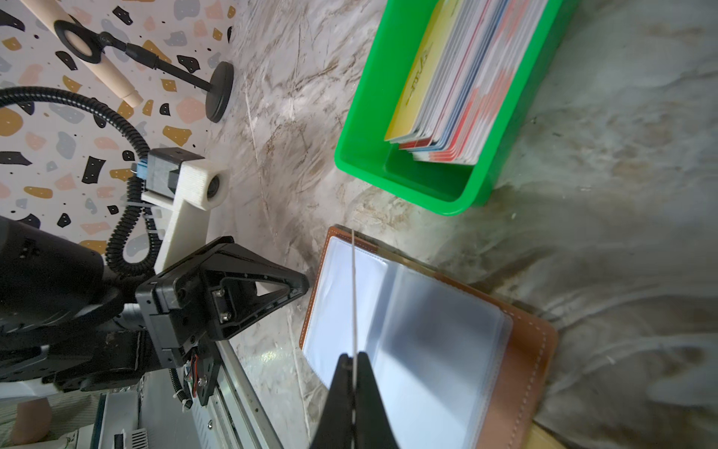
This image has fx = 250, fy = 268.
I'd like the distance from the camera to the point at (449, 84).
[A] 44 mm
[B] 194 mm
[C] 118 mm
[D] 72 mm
C
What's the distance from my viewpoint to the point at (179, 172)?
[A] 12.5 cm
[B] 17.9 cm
B
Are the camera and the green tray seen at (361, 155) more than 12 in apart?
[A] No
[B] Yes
A
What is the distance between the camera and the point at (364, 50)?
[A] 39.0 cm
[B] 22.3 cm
B
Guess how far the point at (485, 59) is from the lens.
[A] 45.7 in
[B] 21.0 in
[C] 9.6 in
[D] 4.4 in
D
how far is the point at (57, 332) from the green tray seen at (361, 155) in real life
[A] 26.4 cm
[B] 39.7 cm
A
